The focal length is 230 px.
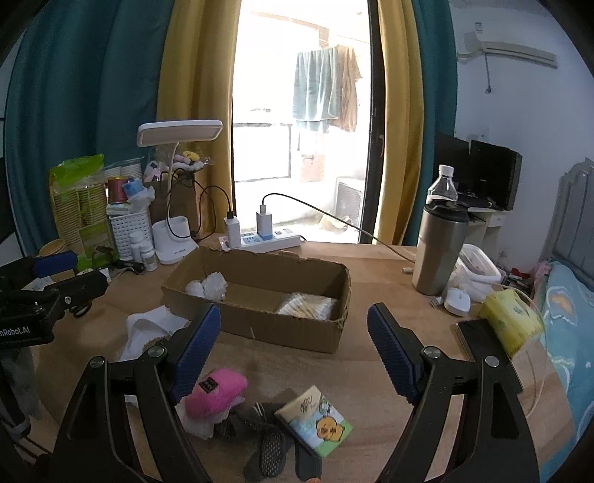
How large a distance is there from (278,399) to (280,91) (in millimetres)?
1971

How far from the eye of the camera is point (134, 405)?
0.167 meters

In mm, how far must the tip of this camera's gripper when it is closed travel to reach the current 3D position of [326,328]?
134

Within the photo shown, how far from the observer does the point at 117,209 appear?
40.2 centimetres

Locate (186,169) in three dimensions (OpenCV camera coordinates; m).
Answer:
(-0.280, -0.194, 0.534)

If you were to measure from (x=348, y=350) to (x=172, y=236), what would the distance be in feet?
1.454

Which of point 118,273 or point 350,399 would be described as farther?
point 118,273

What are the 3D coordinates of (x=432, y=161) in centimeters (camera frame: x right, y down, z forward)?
(69.0, -40.6, 93.4)

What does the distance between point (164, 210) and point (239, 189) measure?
1.747 metres

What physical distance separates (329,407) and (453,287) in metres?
0.321

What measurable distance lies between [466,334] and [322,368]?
9.13 inches

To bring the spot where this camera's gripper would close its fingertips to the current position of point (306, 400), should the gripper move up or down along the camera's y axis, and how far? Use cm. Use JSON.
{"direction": "down", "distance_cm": 10.6}

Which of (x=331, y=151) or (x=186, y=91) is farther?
(x=331, y=151)

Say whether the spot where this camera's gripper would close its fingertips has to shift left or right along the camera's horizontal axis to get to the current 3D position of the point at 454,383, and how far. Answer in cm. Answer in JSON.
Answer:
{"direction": "right", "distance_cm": 5.5}

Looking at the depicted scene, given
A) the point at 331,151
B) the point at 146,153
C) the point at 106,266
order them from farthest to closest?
the point at 331,151, the point at 146,153, the point at 106,266

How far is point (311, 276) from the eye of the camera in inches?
14.39

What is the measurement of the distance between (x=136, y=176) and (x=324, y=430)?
0.754m

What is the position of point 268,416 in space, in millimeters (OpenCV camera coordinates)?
(-24, 167, 173)

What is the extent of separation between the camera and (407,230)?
1054 mm

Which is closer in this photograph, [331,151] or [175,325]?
[175,325]

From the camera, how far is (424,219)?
13.52 inches

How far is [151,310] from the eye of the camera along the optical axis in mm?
326

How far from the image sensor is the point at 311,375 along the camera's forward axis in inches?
9.62

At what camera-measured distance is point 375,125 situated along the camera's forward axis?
108.7cm

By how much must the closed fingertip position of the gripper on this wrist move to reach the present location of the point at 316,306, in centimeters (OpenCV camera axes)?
(3.0, 5.1, 17.7)

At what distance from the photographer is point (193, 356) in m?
0.076

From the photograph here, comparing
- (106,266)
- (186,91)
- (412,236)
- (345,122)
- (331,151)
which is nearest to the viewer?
(106,266)
